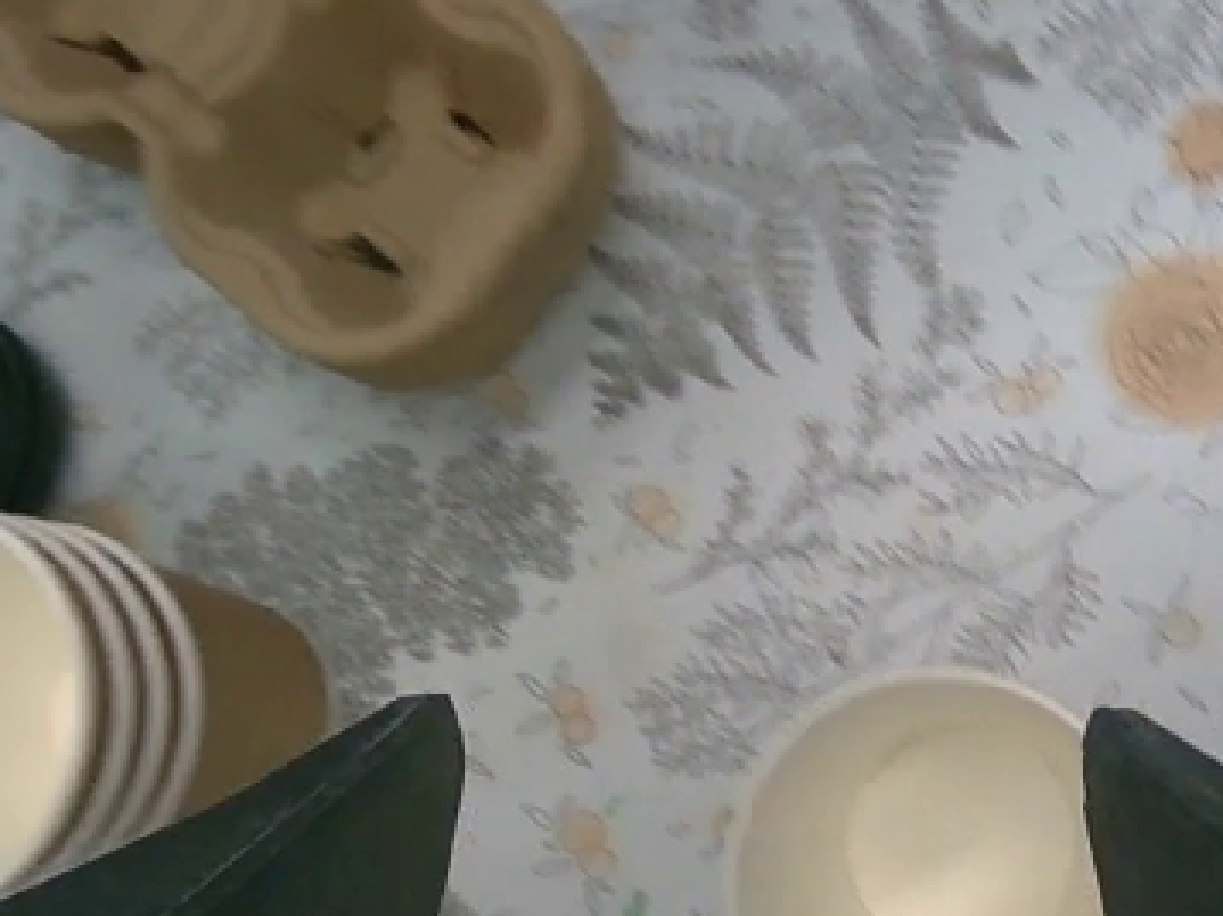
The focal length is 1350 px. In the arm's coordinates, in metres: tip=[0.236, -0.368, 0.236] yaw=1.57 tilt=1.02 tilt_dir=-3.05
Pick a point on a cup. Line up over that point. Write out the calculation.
Cup: at (917, 904)
Where the gripper would land: (892, 749)
Error right in the picture: about 0.006 m
Error up in the picture: about -0.041 m
Picture right, in the arm's axes = (cos(yaw), sin(yaw)) = (cos(1.57), sin(1.57)) = (0.001, 1.000)
Picture up, in the arm's axes = (-sin(yaw), cos(yaw)) = (-1.000, 0.001)
Move = error right * picture right + error up * picture up = 0.006 * (0.001, 1.000) + (-0.041) * (-1.000, 0.001) = (0.041, 0.006) m
Goal = tip + move = (0.236, -0.368) + (0.041, 0.006) = (0.277, -0.362) m
Length of the move = sqrt(0.041^2 + 0.006^2) = 0.041 m
Lined up before moving (within 0.02 m)? 0.041 >= 0.02, so no
